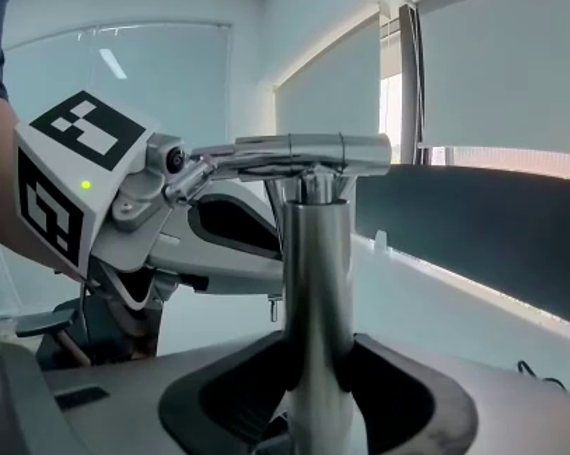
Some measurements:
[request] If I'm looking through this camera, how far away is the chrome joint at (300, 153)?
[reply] 69 millimeters
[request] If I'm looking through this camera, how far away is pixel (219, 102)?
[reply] 1688 millimeters
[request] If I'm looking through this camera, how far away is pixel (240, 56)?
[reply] 1598 millimeters
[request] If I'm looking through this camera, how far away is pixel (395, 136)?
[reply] 783 millimeters
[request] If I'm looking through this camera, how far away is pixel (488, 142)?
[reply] 443 millimeters
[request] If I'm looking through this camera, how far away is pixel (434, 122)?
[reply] 605 millimeters
